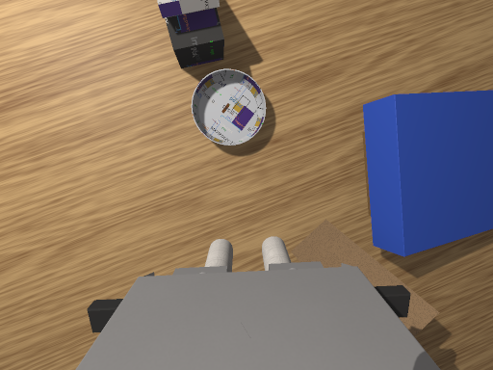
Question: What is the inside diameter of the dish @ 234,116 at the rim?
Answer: 83mm.

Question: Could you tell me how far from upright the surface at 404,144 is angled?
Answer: 78 deg.

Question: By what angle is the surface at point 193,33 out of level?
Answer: 0 deg.

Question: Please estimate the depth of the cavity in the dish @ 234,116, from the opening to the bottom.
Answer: 19mm.

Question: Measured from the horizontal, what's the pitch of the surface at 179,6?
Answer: 51 deg.

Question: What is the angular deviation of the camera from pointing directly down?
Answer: 8 deg.

